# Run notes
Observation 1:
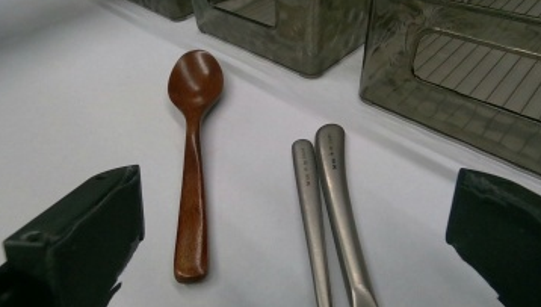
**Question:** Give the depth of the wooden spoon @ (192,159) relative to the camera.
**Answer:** 7.5 inches.

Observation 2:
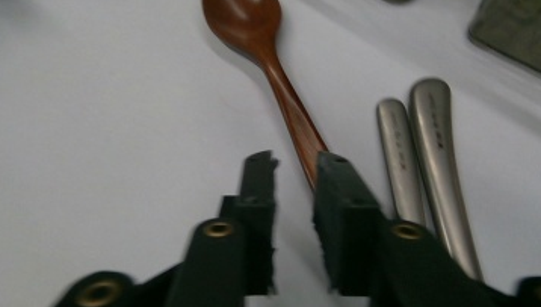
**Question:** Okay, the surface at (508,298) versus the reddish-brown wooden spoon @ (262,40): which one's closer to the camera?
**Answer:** The surface at (508,298).

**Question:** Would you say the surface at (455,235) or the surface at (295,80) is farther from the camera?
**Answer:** The surface at (295,80).

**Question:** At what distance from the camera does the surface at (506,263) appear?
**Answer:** 4.6 inches.

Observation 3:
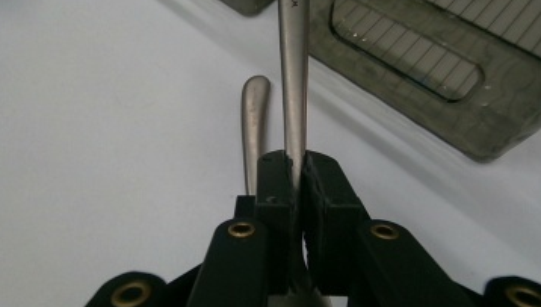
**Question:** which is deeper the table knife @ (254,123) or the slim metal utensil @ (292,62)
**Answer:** The table knife.

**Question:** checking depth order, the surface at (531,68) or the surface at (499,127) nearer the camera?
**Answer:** The surface at (531,68).

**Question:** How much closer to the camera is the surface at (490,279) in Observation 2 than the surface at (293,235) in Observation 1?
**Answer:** 1.9 inches.

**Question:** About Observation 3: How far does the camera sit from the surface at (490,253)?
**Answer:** 6.6 inches.

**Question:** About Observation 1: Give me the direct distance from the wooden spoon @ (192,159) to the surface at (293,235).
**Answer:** 2.9 inches.

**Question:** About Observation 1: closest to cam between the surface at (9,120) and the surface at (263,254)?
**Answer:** The surface at (263,254).

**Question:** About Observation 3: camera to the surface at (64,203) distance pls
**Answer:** 7.6 inches.

